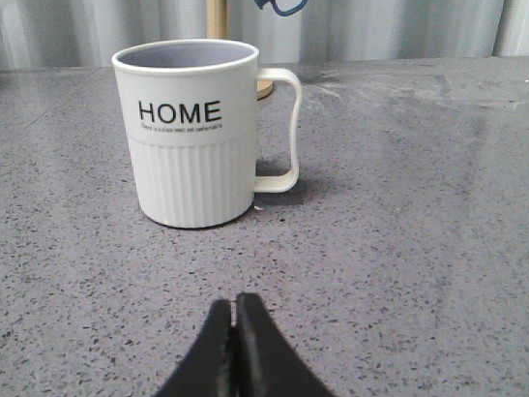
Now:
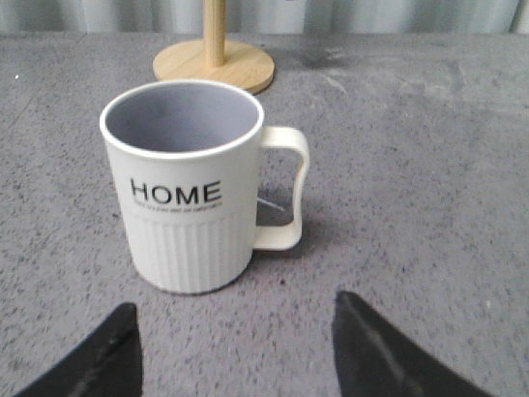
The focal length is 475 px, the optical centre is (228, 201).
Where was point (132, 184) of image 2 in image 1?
[140, 107]
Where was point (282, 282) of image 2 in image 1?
[282, 220]
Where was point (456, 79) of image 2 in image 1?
[444, 86]
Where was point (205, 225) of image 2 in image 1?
[207, 147]
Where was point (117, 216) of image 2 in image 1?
[126, 180]
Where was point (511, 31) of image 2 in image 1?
[493, 55]
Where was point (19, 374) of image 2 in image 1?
[31, 285]
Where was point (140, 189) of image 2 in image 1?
[147, 110]
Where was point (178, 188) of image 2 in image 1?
[181, 105]
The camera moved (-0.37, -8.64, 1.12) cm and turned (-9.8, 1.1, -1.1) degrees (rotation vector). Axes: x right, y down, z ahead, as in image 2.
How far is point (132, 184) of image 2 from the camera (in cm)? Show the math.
In image 1: (140, 107)
Lens distortion: small
Without the rotation = (140, 107) rotated by (9.8, -1.1, 1.1) degrees = (128, 16)
Disparity in y = 16 - 184 = -168 px
Pixels from centre = 16 - 201 = -185 px
Depth = (focal length * move down - pixels from centre * move ahead) / disparity = (475 * (-8.64) - (-185) * 1.12) / (-168) = (-4104 - (-207.2)) / (-168) = -3896.8 / (-168) = 23.2 cm
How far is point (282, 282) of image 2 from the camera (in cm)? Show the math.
In image 1: (282, 220)
Lens distortion: small
Without the rotation = (282, 220) rotated by (9.8, -1.1, 1.1) degrees = (274, 139)
Disparity in y = 139 - 282 = -143 px
Pixels from centre = 139 - 201 = -62 px
Depth = (focal length * move down - pixels from centre * move ahead) / disparity = (475 * (-8.64) - (-62) * 1.12) / (-143) = (-4104 - (-69.44)) / (-143) = -4034.56 / (-143) = 28.2 cm
